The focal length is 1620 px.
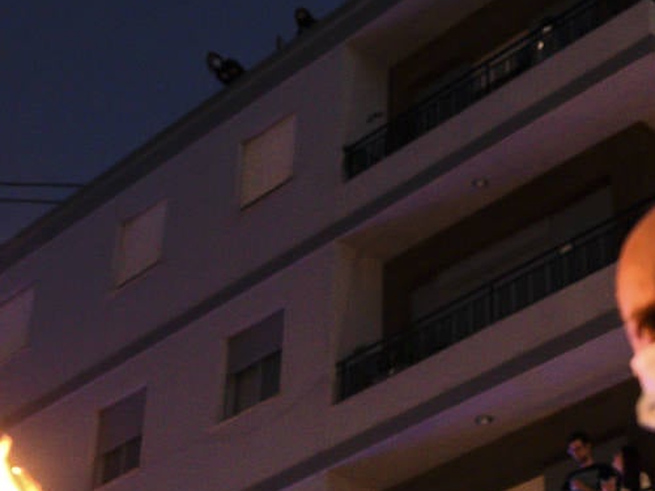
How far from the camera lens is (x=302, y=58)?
76.4ft

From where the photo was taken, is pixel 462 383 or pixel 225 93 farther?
pixel 225 93

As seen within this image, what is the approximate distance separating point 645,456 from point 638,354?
1494cm

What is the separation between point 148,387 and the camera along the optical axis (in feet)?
73.4

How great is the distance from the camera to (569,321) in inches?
670

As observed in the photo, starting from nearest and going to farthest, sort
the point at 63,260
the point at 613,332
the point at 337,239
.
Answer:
the point at 613,332 < the point at 337,239 < the point at 63,260

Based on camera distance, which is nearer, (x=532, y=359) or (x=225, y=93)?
(x=532, y=359)

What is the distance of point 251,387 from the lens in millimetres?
21071

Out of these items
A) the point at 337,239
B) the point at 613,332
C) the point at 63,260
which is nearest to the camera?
the point at 613,332

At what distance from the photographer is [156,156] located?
24.7 meters

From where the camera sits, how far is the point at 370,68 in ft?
75.1

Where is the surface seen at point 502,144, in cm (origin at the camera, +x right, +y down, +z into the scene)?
(208, -120, 1916)

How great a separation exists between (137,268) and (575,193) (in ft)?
24.7

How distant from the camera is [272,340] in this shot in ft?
69.0

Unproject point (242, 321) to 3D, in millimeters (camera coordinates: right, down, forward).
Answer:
(-1110, 1005, 21408)

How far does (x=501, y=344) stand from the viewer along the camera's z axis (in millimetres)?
17676

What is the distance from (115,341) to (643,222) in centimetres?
2130

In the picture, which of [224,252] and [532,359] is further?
[224,252]

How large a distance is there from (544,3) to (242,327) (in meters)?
5.81

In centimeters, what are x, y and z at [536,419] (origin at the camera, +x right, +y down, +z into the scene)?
(236, 197, 1815)

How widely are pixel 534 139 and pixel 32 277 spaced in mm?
10140

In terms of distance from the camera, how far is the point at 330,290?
20.3 meters

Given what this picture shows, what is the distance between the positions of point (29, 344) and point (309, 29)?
6.56 m
